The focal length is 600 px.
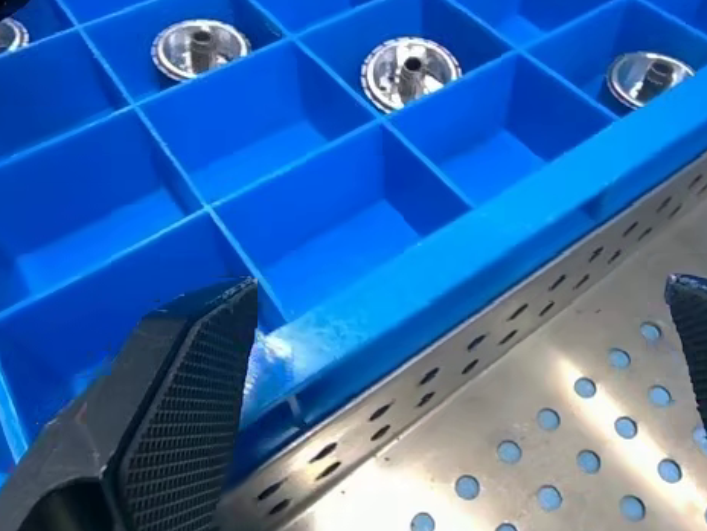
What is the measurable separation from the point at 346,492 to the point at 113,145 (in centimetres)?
12.7

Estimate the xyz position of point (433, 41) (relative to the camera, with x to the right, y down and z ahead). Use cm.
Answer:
(3.1, -8.6, 22.4)

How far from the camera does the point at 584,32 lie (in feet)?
0.69

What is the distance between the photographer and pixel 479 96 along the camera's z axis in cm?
20.0

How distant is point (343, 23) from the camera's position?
21.0cm

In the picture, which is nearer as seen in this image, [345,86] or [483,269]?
[483,269]

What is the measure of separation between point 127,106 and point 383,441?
131mm

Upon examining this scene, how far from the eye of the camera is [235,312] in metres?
0.09

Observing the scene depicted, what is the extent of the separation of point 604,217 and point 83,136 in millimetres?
155

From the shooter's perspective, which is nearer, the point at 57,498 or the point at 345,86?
the point at 57,498

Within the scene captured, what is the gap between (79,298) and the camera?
0.507ft

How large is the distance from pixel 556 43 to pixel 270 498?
17.3 cm

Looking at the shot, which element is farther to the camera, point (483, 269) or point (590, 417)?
point (590, 417)

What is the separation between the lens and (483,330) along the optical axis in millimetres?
161

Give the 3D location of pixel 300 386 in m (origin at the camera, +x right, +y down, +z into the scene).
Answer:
(-0.010, 0.023, 0.117)

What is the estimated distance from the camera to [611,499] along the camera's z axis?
0.554ft

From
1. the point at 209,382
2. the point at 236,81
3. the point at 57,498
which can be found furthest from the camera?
the point at 236,81

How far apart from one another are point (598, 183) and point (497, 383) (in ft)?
0.24

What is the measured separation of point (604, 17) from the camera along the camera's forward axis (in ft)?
0.69

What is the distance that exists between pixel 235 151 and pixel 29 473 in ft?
0.57

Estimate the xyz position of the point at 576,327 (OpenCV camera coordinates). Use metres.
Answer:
(0.075, 0.021, 0.197)

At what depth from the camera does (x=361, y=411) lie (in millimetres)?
144

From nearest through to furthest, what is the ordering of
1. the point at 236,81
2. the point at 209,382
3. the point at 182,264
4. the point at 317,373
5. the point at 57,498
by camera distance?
the point at 57,498, the point at 209,382, the point at 317,373, the point at 182,264, the point at 236,81
